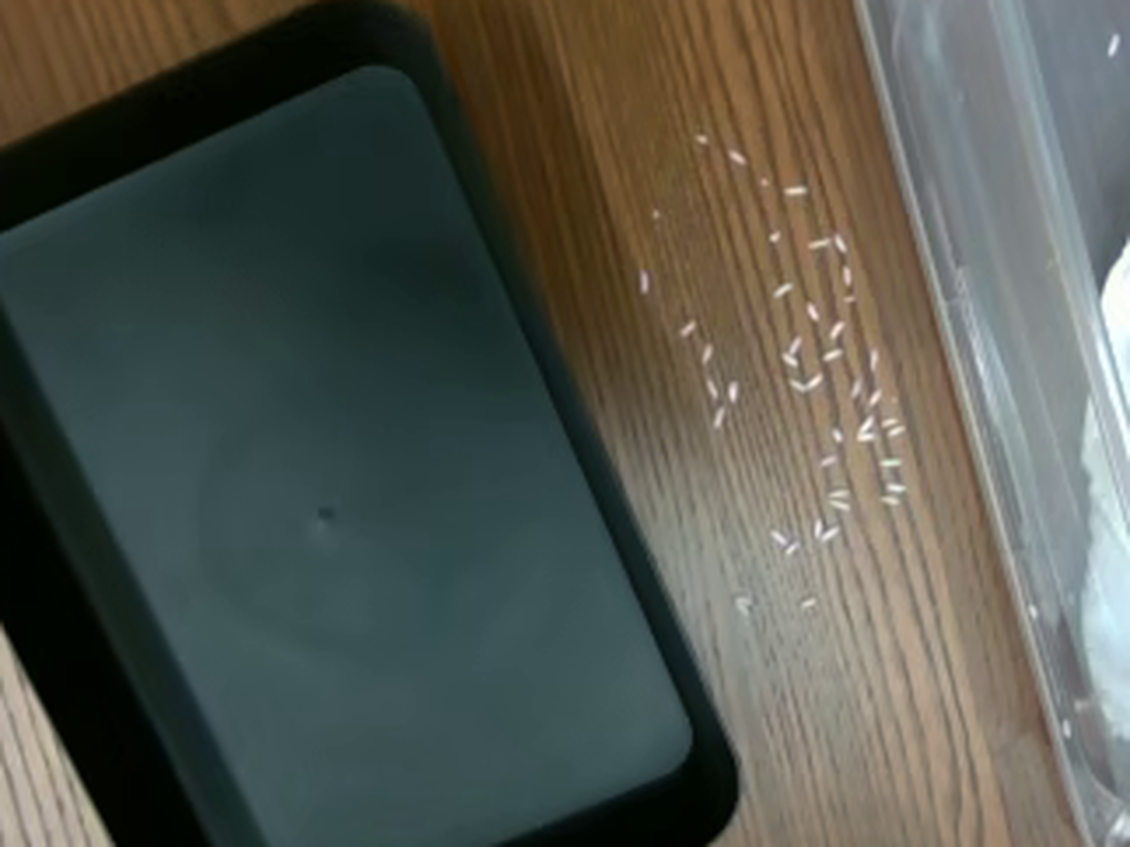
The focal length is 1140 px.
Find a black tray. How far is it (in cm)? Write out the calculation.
Location: (197, 320)
Edges: (16, 644), (575, 395)
Span in pixels = √((575 - 16)² + (644 - 395)²) = 612 px
Actual span ≈ 19.1 cm
Distance from the camera = focal length · actual span / span in pixels = 1140 · 19.1 / 612 = 35.6 cm
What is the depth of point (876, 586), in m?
0.374
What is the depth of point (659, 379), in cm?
36.5
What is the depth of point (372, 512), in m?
0.373
